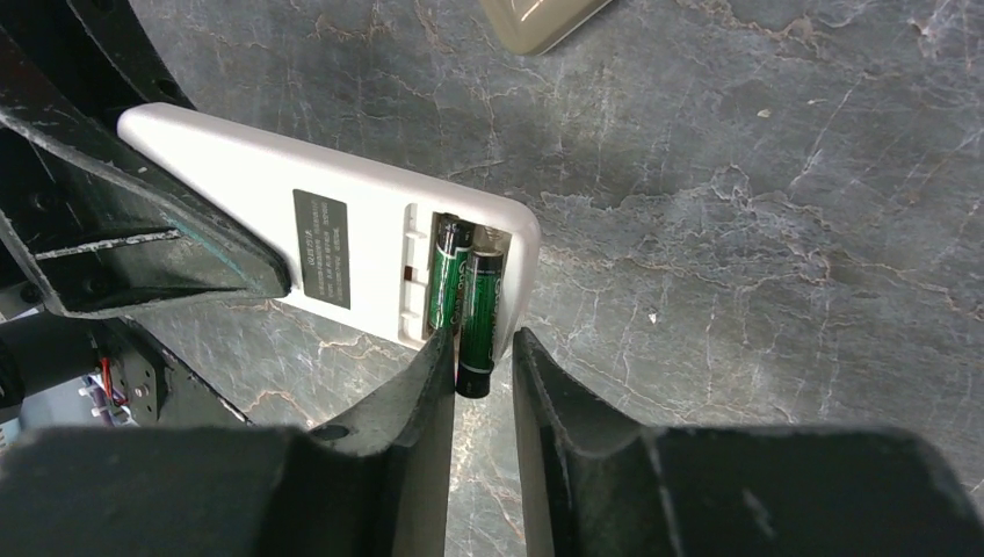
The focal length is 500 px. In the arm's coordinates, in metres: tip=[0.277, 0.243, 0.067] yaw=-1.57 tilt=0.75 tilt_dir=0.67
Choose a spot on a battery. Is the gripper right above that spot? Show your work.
Battery: at (486, 261)
Going straight down, the gripper lands at: (484, 336)
Error right in the picture ≈ 0.005 m
Error up in the picture ≈ 0.026 m
Picture right, in the arm's axes = (cos(yaw), sin(yaw)) = (cos(-1.57), sin(-1.57)) = (0.001, -1.000)
Picture up, in the arm's axes = (-sin(yaw), cos(yaw)) = (1.000, 0.001)
Move = error right · picture right + error up · picture up = 0.005 · (0.001, -1.000) + 0.026 · (1.000, 0.001) = (0.026, -0.005) m
Target = tip + move = (0.277, 0.243) + (0.026, -0.005) = (0.303, 0.238) m
Distance to move = √(0.026² + (-0.005)²) = 0.026 m
Lined up (within 0.02 m)? 0.026 ≥ 0.02, so no
